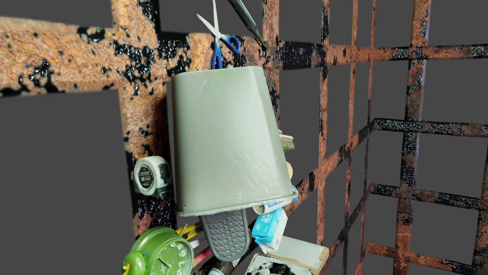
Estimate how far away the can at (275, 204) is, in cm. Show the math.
Edge pixels: (255, 213), (297, 190)
Actual size ≈ 13.0 cm
Size in the image = √((297 − 255)² + (213 − 190)²) = 48 px
Focal length ≈ 350 px
Distance from the camera = focal length × actual size ÷ size in the image = 350 × 13.0 ÷ 48 = 94.8 cm
